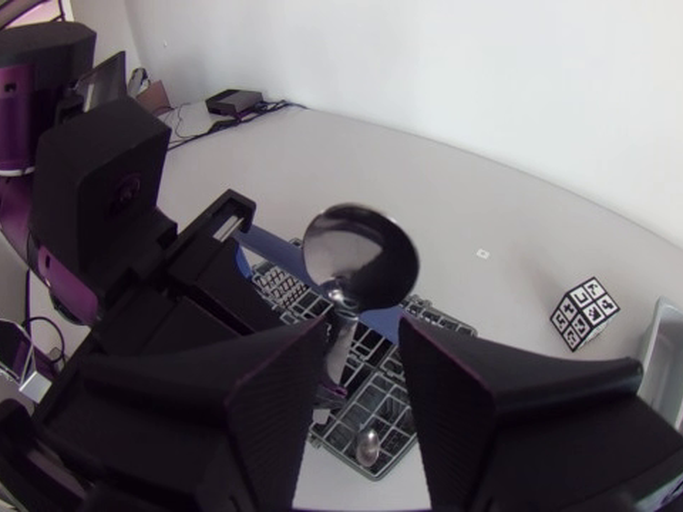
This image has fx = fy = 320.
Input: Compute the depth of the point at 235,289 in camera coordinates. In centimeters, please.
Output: Approx. 12.4 centimeters.
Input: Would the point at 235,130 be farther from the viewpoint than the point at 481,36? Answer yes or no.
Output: Yes.
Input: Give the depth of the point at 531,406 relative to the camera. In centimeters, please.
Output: Approx. 3.8 centimeters.
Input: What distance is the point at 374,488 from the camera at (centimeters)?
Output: Approx. 26.7 centimeters.
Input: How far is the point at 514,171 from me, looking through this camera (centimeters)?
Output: Approx. 59.6 centimeters.
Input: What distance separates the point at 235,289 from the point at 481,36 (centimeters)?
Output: Approx. 63.1 centimeters.
